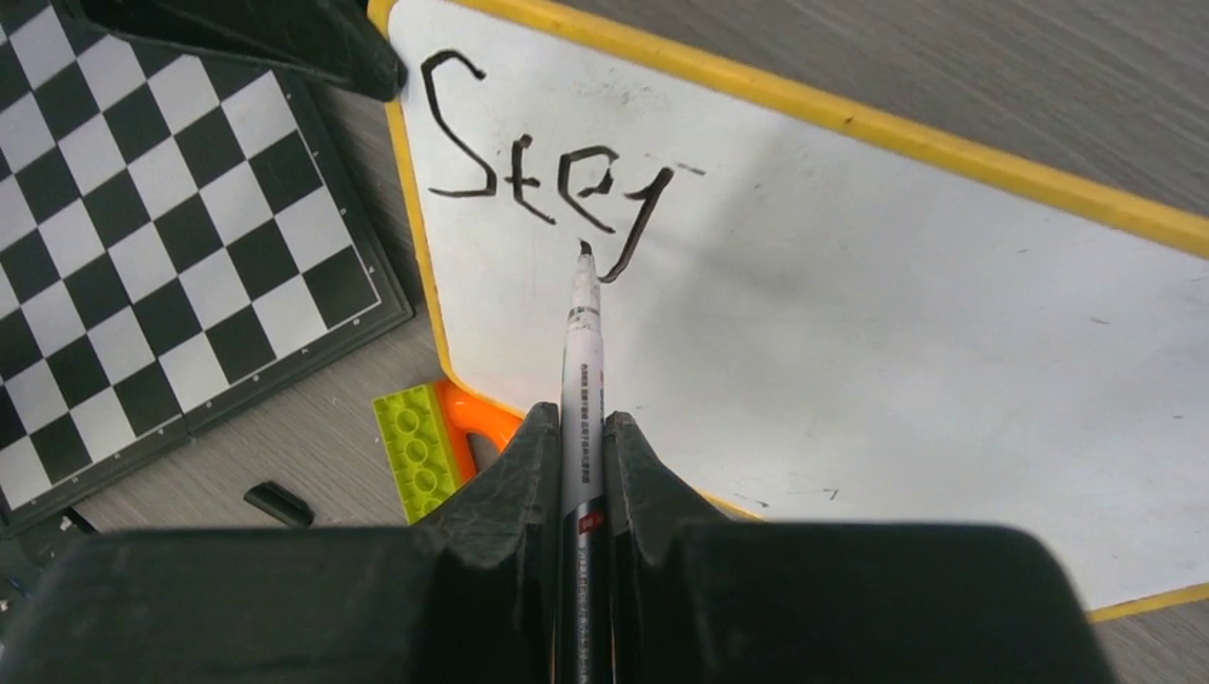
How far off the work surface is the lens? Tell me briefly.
It's 32.4 centimeters up.
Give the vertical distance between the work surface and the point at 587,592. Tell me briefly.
Its height is 23.0 centimeters.
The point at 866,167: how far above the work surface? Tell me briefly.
It's 17.5 centimeters up.
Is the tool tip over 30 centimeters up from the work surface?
no
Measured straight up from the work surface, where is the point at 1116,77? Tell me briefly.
Its height is 0.0 centimeters.
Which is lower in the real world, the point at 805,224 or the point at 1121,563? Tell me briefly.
It's the point at 1121,563.
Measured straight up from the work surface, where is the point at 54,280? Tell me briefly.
It's 2.0 centimeters up.
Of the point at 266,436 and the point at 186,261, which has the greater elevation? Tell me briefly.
It's the point at 186,261.
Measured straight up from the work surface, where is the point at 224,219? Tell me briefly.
It's 2.0 centimeters up.
